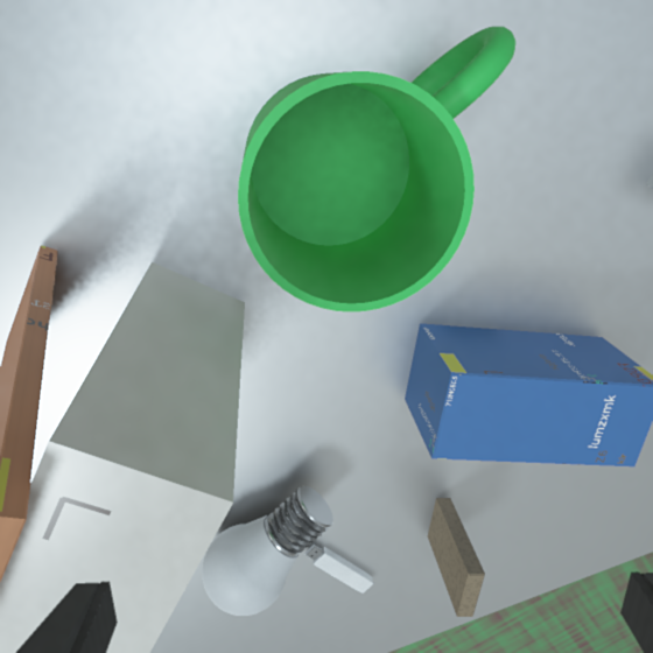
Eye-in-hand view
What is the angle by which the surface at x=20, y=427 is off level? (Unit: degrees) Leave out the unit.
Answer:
90
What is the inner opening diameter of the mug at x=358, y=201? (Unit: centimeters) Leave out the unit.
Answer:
6.7
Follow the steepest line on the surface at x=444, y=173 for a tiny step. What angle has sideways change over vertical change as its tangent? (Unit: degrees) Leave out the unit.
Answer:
0
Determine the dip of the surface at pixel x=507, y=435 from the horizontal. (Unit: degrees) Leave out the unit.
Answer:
0
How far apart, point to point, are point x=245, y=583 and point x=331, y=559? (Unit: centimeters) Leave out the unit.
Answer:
6.5
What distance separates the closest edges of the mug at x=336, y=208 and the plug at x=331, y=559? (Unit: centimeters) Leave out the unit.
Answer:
17.5
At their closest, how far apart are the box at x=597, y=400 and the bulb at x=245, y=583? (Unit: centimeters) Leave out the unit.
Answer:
6.7
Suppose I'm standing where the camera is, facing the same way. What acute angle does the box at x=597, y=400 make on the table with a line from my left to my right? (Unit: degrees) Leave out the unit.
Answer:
7
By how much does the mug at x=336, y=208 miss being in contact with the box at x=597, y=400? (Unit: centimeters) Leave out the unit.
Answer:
5.2
